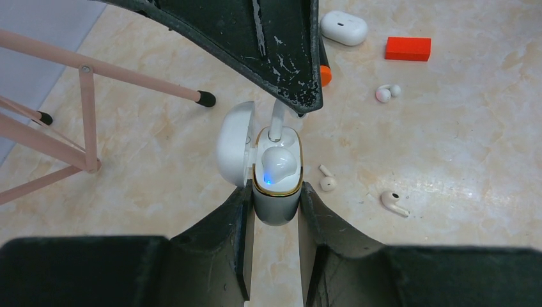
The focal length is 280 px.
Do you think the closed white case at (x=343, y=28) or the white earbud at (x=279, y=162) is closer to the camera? white earbud
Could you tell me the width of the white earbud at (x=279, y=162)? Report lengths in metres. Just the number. 0.015
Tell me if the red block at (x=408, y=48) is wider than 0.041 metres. No.
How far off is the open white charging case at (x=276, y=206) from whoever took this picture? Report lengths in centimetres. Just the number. 11.9
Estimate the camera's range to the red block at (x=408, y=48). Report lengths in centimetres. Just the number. 33.5
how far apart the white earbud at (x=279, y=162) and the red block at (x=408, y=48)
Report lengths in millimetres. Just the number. 301
